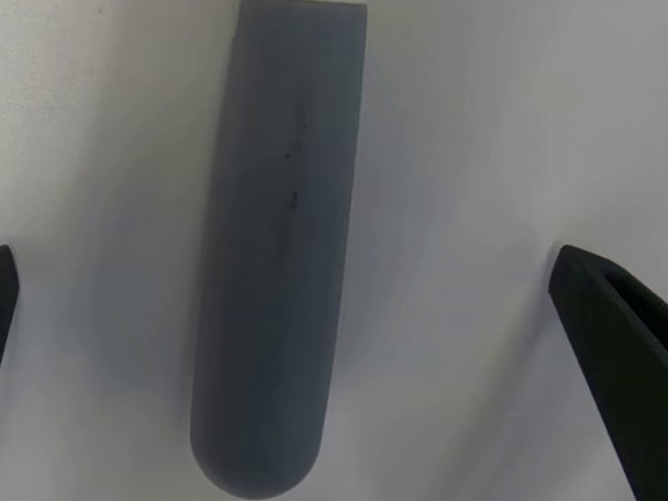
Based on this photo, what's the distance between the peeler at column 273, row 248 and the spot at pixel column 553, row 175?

Best guess: 5.3 cm.

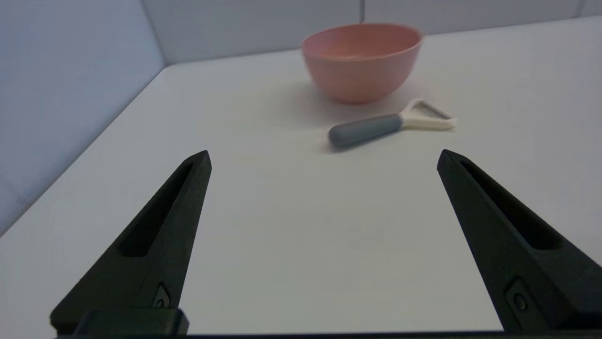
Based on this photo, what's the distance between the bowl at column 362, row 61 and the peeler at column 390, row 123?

Best guess: 7.0 cm.

